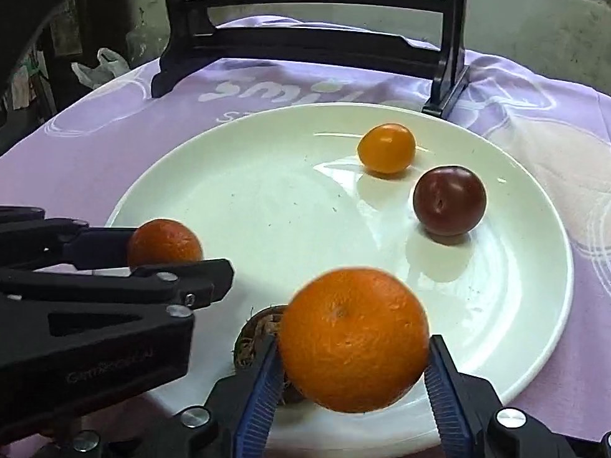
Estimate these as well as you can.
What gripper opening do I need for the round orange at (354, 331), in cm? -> 4.3 centimeters
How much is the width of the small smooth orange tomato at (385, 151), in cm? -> 3.9 centimeters
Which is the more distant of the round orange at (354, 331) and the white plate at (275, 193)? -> the white plate
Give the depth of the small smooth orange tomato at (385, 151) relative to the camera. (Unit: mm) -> 246 millimeters
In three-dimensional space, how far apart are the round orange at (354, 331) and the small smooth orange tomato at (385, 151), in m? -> 0.172 meters
